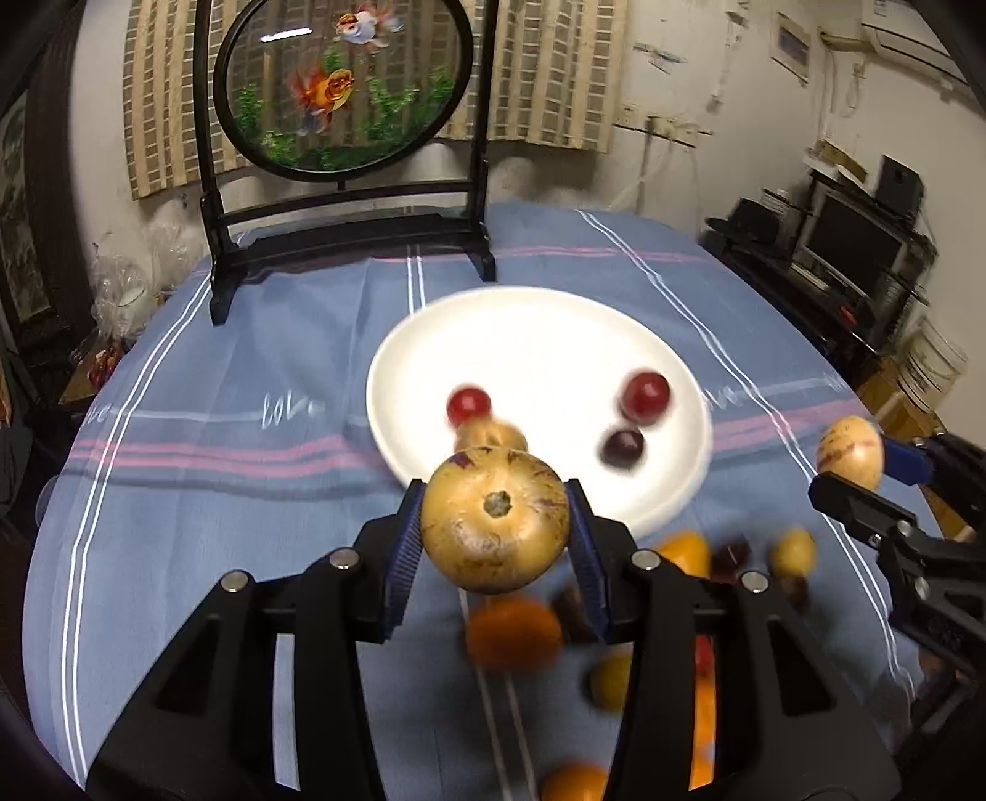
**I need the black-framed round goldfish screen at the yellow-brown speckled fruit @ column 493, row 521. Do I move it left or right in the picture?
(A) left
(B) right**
B

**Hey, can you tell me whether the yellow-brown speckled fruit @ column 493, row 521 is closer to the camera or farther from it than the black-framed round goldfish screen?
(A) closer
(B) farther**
A

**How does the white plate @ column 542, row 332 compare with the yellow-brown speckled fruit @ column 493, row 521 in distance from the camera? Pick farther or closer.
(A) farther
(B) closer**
A

